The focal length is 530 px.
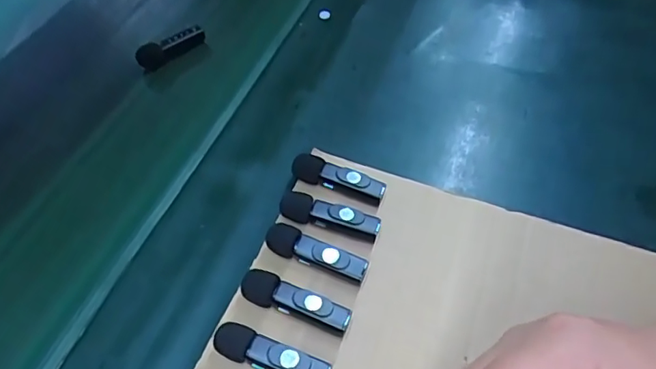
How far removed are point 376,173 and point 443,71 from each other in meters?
0.140

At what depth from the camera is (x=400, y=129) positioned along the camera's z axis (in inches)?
16.12

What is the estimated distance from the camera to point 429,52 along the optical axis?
1.572 feet

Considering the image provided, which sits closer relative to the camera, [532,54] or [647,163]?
[647,163]

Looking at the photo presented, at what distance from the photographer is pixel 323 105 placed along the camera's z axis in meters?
0.422

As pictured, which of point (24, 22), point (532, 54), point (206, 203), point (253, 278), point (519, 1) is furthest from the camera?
point (24, 22)

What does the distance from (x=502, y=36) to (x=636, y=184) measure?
18.6cm

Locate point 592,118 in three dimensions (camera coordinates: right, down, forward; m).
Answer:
(0.213, -0.053, 0.424)

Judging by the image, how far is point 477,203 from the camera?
364 mm

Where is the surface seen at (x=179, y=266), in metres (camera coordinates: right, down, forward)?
(-0.093, 0.051, 0.334)

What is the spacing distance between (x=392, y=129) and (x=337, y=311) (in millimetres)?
162

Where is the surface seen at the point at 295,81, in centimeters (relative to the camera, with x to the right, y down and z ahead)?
(-2.7, -8.6, 44.4)

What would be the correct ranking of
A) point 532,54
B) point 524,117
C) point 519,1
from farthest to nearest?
point 519,1, point 532,54, point 524,117

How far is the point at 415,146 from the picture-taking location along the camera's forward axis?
396 mm

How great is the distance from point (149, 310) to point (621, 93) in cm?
40.3

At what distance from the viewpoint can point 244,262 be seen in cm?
32.9

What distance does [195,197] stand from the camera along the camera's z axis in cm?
37.3

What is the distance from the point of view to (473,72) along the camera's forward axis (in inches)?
18.17

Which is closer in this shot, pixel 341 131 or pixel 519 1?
pixel 341 131

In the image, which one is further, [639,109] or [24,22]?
[24,22]

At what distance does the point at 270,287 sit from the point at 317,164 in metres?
0.094

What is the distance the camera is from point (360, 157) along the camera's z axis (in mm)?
387

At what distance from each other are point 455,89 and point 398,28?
0.317 ft
